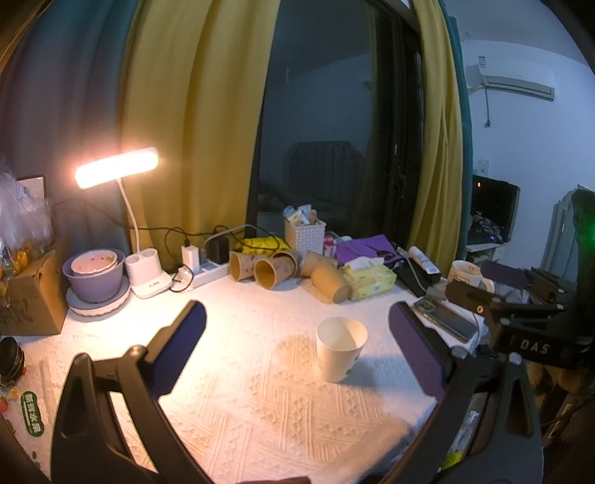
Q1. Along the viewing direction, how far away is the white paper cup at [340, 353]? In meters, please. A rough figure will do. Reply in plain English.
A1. The distance from the camera to the white paper cup at [340, 353] is 0.25 m.

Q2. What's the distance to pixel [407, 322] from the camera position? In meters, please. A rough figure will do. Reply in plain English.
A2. Seen from the camera, pixel [407, 322] lies at a depth of 0.09 m.

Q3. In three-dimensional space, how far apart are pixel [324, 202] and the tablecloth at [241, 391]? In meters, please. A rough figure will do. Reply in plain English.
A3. As the crow flies, pixel [324, 202] to the tablecloth at [241, 391] is 0.82 m.

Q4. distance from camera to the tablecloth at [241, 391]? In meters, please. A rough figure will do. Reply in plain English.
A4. The distance from the camera to the tablecloth at [241, 391] comes out to 0.26 m.

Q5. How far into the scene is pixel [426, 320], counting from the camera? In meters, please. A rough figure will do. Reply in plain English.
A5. From the lens, pixel [426, 320] is about 0.41 m away.

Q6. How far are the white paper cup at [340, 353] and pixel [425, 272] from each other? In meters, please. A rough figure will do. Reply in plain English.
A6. Taking depth into account, the white paper cup at [340, 353] and pixel [425, 272] are 0.43 m apart.

